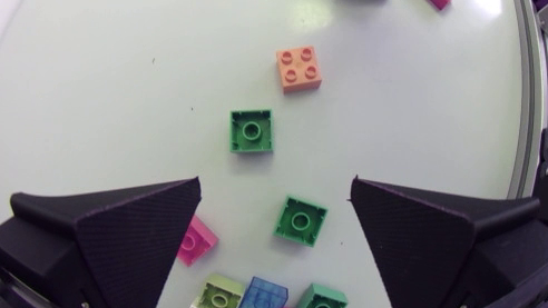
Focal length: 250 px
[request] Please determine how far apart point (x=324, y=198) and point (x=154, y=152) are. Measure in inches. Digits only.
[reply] 5.9
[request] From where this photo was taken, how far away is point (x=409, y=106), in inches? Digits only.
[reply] 7.9
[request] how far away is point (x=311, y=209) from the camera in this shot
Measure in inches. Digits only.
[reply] 7.5
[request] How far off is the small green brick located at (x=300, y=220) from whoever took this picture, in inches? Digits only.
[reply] 7.5
